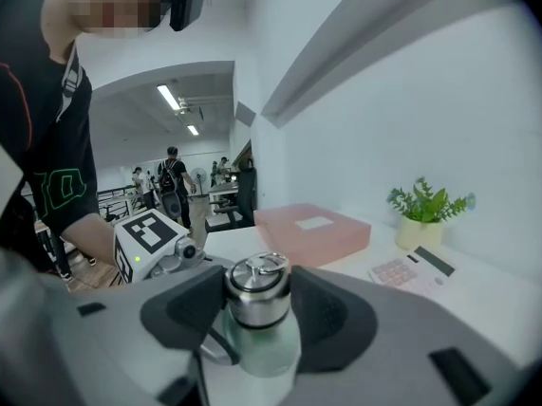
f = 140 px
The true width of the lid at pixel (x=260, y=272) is 1.0 in.
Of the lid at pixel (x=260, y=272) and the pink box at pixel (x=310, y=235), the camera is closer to the lid.
